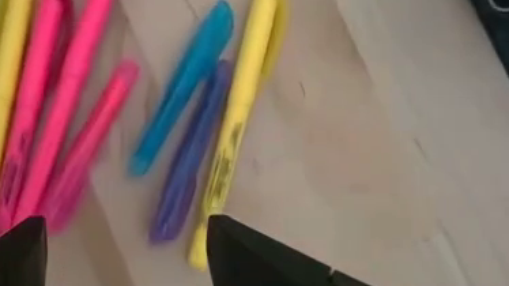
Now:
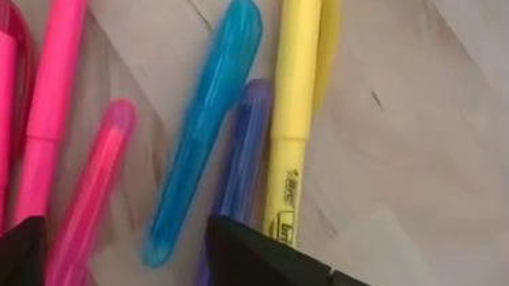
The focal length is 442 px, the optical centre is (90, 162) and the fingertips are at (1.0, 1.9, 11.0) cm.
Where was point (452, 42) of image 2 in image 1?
[357, 59]
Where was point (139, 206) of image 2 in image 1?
[130, 136]
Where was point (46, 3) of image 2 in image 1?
out of view
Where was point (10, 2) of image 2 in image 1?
out of view
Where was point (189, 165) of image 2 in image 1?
[170, 112]
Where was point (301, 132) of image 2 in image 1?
[248, 100]
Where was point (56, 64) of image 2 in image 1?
[89, 28]
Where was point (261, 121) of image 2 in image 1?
[223, 89]
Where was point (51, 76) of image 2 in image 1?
[84, 35]
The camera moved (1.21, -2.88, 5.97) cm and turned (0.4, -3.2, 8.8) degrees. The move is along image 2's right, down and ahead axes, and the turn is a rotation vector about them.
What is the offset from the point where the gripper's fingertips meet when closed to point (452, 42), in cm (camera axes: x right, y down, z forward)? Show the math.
Match in image 1: (357, 59)
Lens distortion: small
Without the rotation = (357, 59) rotated by (-0.4, 3.2, -8.8) degrees = (372, 16)
Disparity in x = 372 - 452 = -80 px
Pixels from centre = 372 - 90 = 282 px
Depth = (focal length × move right - pixels from centre × move ahead) / disparity = (442 × 1.21 - 282 × 5.97) / (-80) = (534.82 - 1683.54) / (-80) = -1148.72 / (-80) = 14.4 cm
Right of the camera ≈ 12.0 cm
Down from the camera ≈ -4.0 cm
From the fingertips = (right, down, depth) - fingertips = (12.0, -4.0, 14.4) - (1.0, 1.9, 11.0) = (11.0, -5.9, 3.4) cm
Between the fingers? no
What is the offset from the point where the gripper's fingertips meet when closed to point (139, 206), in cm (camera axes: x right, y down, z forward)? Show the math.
Match in image 1: (130, 136)
Lens distortion: small
Without the rotation = (130, 136) rotated by (-0.4, 3.2, -8.8) degrees = (151, 131)
Disparity in y = 131 - 206 = -75 px
Pixels from centre = 131 - 162 = -31 px
Depth = (focal length × move down - pixels from centre × move ahead) / disparity = (442 × (-2.88) - (-31) × 5.97) / (-75) = (-1272.96 - (-185.07)) / (-75) = -1087.89 / (-75) = 14.5 cm
Right of the camera = (x - centre x) × depth / focal length = (139 - 90) × 14.5 / 442 = 1.6 cm
Down from the camera = (y - centre y) × depth / focal length = (206 - 162) × 14.5 / 442 = 1.4 cm
From the fingertips = (right, down, depth) - fingertips = (1.6, 1.4, 14.5) - (1.0, 1.9, 11.0) = (0.6, -0.5, 3.5) cm
Between the fingers? no
